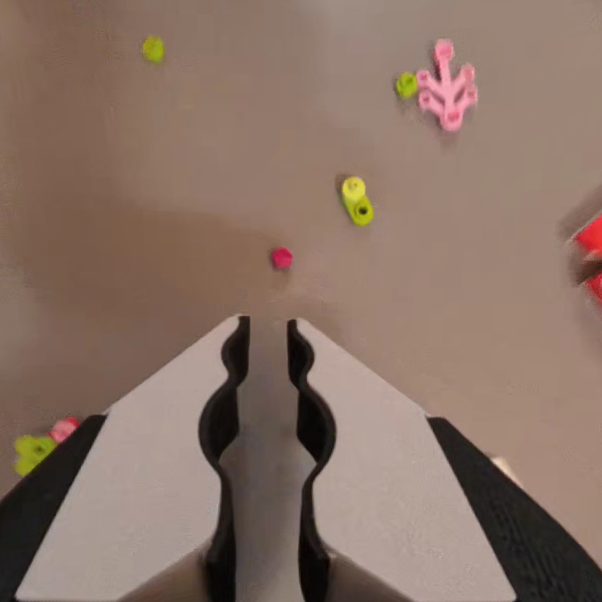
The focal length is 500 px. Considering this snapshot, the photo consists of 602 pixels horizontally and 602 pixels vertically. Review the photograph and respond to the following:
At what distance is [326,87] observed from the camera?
0.194 meters

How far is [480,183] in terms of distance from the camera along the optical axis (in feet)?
0.628

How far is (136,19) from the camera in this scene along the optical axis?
7.62 inches

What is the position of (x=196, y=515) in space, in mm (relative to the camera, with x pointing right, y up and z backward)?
(-16, -33, -71)

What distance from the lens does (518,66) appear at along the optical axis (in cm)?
20.0

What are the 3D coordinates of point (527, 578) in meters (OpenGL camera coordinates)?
(0.030, -0.038, -0.064)

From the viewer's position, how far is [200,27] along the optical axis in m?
0.195

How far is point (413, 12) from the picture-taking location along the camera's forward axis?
0.201 metres

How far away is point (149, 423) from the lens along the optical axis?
0.090 m

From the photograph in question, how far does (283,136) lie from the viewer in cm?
19.0

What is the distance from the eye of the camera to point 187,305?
17.6cm
